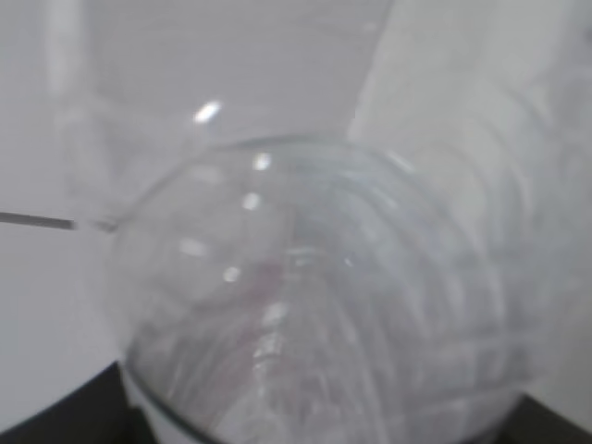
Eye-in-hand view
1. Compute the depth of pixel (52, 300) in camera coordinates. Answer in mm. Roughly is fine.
328
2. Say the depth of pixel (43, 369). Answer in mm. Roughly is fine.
322
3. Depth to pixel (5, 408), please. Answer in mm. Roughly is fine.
315
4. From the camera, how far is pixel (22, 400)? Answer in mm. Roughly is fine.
317
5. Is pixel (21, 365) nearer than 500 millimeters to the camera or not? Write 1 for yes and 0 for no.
1
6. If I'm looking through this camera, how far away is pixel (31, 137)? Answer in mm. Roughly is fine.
332
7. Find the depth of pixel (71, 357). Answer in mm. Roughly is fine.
325
